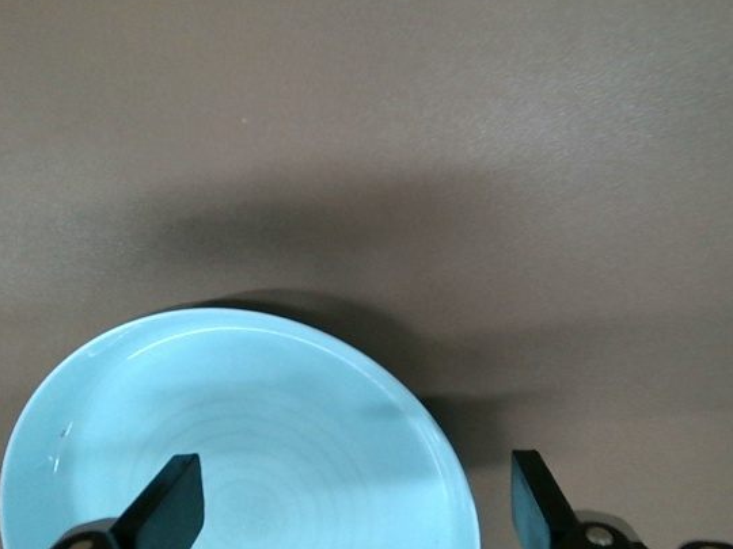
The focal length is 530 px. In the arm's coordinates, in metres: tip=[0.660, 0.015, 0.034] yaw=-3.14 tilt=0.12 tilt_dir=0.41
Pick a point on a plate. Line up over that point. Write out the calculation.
Plate: pixel (338, 491)
Going straight down, the gripper lands at: (372, 413)
Gap right in the image ≈ -0.015 m
Gap up in the image ≈ -0.036 m
Image right, in the arm's axes = (cos(yaw), sin(yaw)) = (cos(-3.14), sin(-3.14)) = (-1.000, -0.002)
Image up, in the arm's axes = (-sin(yaw), cos(yaw)) = (0.002, -1.000)
Move = gap right × image right + gap up × image up = -0.015 × (-1.000, -0.002) + (-0.036) × (0.002, -1.000) = (0.015, 0.036) m
Target = tip + move = (0.660, 0.015) + (0.015, 0.036) = (0.675, 0.051) m
Length of the move = √(0.015² + 0.036²) = 0.039 m
Lined up before the move (within 0.02 m)? 0.039 ≥ 0.02, so no
